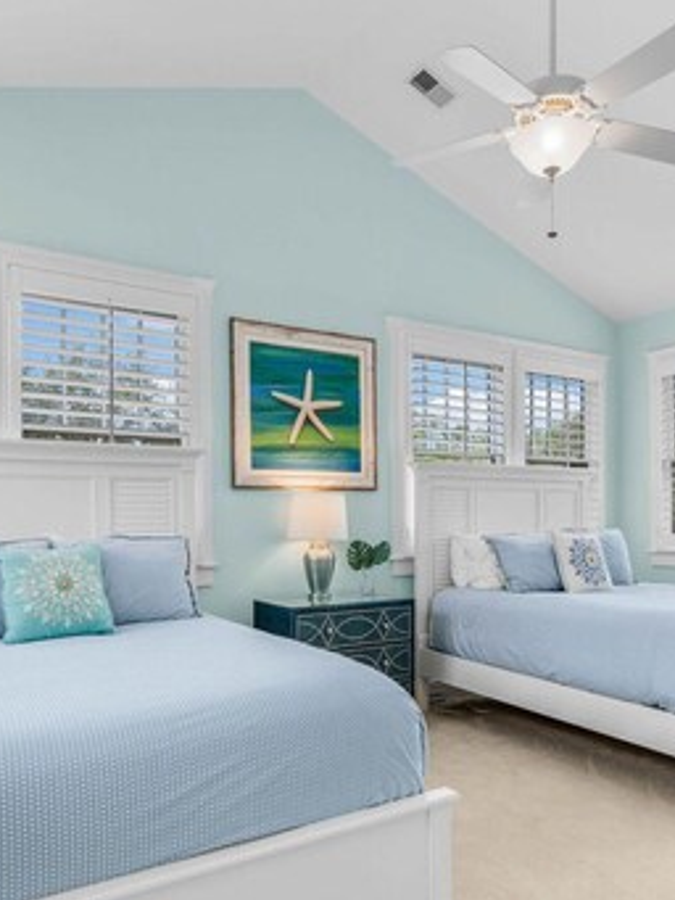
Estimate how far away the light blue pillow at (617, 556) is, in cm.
480.7
